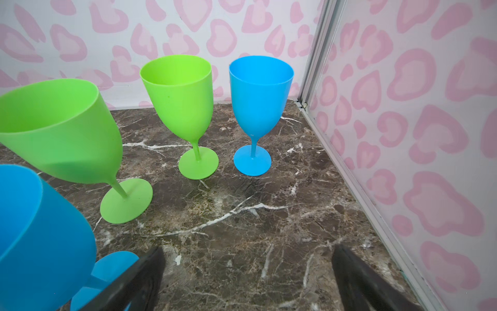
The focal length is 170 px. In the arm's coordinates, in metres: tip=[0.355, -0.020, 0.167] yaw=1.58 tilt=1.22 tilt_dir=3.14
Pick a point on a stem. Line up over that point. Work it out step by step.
Stem: at (114, 184)
Going straight down, the gripper lands at: (241, 296)
Offset right in the picture ≈ -0.176 m
Offset up in the picture ≈ 0.111 m
Picture right, in the arm's axes = (cos(yaw), sin(yaw)) = (cos(1.58), sin(1.58)) = (-0.009, 1.000)
Picture up, in the arm's axes = (-sin(yaw), cos(yaw)) = (-1.000, -0.009)
Move = offset right · picture right + offset up · picture up = -0.176 · (-0.009, 1.000) + 0.111 · (-1.000, -0.009) = (-0.109, -0.177) m
Target = tip + move = (0.355, -0.020) + (-0.109, -0.177) = (0.246, -0.197) m
Distance to move = √((-0.109)² + (-0.177)²) = 0.208 m
Lined up before moving (within 0.02 m)? 0.208 ≥ 0.02, so no
